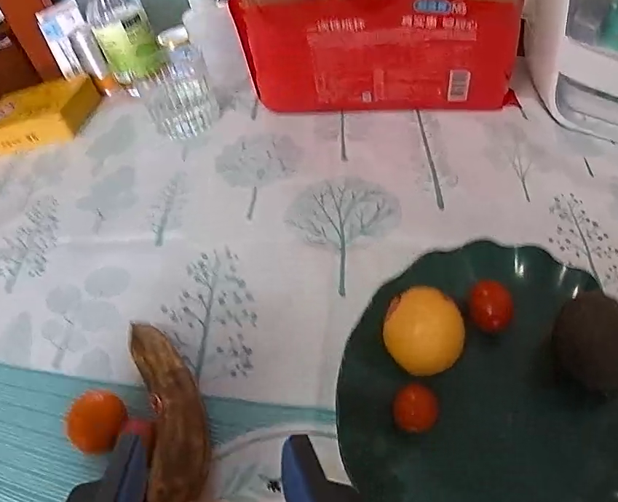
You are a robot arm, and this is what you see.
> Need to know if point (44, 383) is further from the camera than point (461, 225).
No.
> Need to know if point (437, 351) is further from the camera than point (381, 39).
No.
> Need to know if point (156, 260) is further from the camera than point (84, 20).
No.
